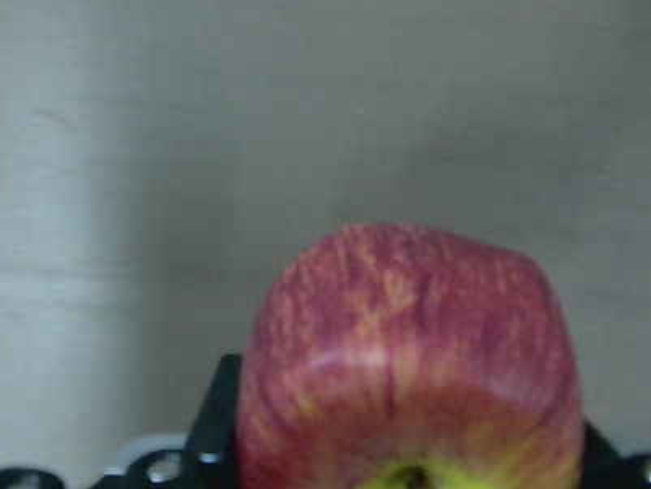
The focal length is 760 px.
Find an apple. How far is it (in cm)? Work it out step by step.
Location: (413, 413)
Edges: (241, 383), (578, 383)
Apparent span = 578 - 241 = 337 px
Physical span ≈ 5.3 cm
Distance = focal length * physical span / apparent span = 760 * 5.3 / 337 = 12.0 cm
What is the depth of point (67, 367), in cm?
25.3
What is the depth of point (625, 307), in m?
0.240
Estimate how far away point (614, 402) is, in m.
0.246
